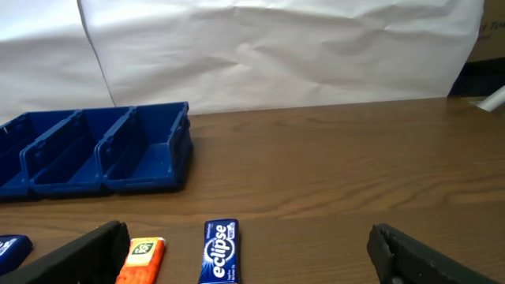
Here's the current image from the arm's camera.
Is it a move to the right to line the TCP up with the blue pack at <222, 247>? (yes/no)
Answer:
no
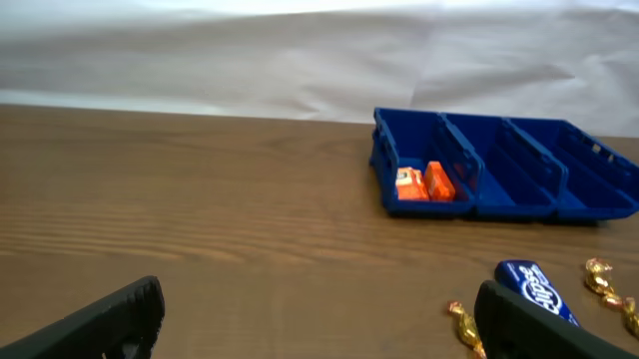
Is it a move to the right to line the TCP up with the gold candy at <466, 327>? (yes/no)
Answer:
yes
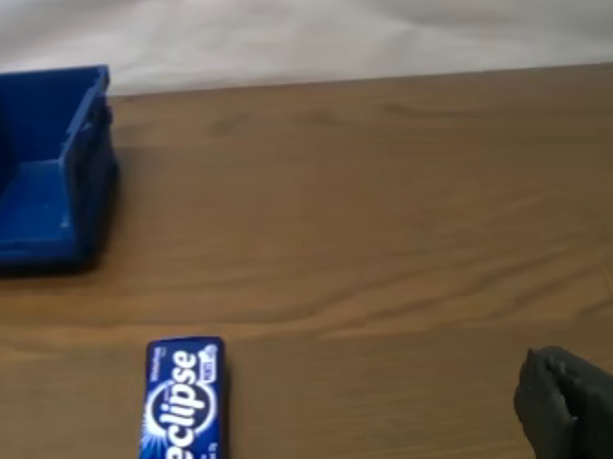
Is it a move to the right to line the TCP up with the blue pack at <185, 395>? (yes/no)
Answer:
no
